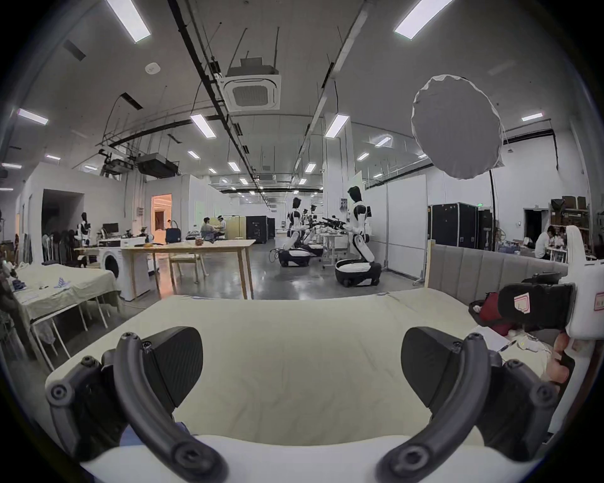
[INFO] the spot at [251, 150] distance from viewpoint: 811 centimetres
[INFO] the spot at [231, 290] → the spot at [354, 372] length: 242 centimetres
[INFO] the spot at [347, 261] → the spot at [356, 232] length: 54 centimetres
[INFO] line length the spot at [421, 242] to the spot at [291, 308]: 252 centimetres
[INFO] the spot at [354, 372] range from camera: 47 centimetres
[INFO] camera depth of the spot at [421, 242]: 249 centimetres
